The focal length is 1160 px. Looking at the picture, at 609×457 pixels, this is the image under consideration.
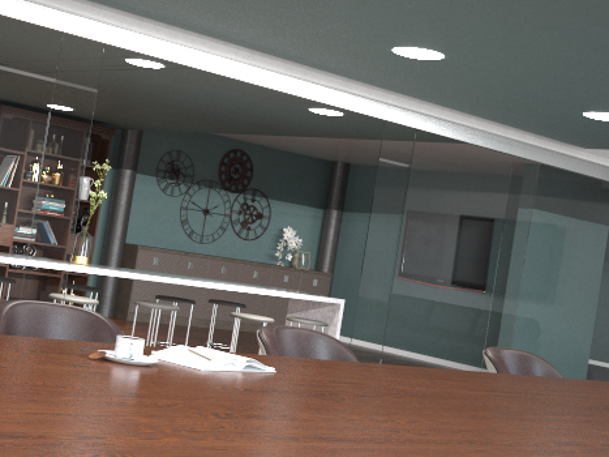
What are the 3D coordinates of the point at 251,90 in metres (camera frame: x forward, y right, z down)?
(7.72, -0.36, -0.92)

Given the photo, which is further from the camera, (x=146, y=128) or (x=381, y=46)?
(x=146, y=128)

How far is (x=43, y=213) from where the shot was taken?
547cm

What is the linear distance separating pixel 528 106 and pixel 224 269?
278 inches

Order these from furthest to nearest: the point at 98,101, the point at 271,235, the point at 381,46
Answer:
the point at 271,235, the point at 98,101, the point at 381,46

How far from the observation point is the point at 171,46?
585cm

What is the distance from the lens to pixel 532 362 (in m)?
4.81

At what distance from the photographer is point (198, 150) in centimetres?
1335

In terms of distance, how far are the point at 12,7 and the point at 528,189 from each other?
404 cm

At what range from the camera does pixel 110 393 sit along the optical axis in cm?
212

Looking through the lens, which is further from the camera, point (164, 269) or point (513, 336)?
point (164, 269)

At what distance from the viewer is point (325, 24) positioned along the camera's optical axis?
514 cm

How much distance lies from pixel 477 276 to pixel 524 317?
616 mm

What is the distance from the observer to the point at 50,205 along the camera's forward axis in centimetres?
549

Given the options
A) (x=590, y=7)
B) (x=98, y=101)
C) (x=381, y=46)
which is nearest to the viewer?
(x=590, y=7)

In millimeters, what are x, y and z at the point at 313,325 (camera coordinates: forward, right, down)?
(9085, 68, 760)

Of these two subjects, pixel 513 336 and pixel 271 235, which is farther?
pixel 271 235

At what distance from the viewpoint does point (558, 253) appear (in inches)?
326

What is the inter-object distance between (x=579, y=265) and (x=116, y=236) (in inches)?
222

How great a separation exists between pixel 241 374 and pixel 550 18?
227cm

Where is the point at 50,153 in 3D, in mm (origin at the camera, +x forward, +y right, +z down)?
(5464, -1215, -359)

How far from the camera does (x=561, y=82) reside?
574cm

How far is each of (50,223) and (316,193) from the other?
30.5 ft
